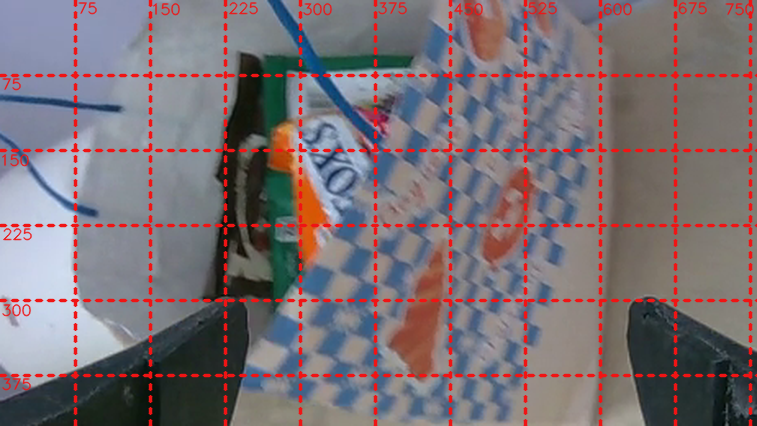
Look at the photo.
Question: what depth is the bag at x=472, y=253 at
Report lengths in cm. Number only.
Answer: 29.1

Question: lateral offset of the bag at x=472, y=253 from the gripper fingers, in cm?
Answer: 1.5 to the right

